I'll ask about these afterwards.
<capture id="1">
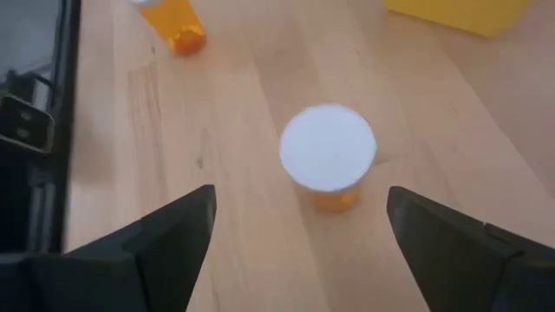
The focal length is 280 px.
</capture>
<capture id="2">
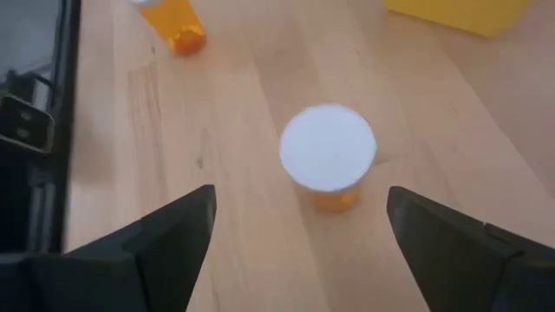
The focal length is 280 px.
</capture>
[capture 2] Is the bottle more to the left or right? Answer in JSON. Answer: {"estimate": "left"}
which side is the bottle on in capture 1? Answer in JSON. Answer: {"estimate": "left"}
